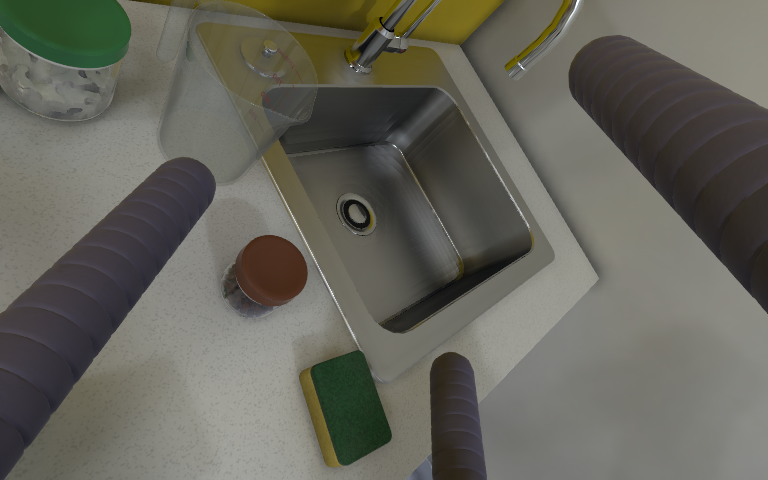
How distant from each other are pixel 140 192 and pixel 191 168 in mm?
17

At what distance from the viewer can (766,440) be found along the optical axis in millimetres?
839

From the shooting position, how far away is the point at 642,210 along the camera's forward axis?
0.879m

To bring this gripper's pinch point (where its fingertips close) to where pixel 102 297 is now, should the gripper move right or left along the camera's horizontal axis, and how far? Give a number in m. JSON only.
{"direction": "left", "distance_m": 0.061}

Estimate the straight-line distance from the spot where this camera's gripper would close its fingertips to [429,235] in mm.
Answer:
804

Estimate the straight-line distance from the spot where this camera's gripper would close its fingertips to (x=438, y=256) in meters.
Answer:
0.796

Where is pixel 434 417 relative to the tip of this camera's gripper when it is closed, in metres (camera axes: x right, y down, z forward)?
(0.010, 0.066, 0.010)

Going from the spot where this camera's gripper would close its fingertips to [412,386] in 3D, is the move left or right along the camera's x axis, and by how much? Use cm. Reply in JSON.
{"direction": "right", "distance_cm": 2.7}

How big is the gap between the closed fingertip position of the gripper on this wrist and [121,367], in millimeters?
323

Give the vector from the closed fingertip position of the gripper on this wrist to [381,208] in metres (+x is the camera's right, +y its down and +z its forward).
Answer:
(-0.012, -0.057, 0.743)

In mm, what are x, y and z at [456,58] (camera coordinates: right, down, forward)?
(163, -409, 994)

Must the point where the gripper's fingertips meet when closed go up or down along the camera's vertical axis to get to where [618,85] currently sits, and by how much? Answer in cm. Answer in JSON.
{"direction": "up", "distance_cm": 2.3}

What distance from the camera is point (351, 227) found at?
809 mm

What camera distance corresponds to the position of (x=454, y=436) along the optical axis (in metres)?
0.140

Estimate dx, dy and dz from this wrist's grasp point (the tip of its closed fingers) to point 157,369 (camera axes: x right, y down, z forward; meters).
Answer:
(-0.197, 0.114, 0.228)

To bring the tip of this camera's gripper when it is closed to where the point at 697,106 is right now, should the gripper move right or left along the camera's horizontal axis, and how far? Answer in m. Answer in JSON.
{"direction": "right", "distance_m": 0.037}

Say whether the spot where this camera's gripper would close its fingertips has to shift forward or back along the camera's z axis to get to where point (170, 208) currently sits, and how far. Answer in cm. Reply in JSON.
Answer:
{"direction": "back", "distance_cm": 3.2}

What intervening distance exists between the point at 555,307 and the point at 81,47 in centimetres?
75.9

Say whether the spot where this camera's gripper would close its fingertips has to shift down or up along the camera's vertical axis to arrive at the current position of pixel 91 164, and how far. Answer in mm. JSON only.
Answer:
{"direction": "up", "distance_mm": 64}

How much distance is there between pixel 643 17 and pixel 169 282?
89.4 cm
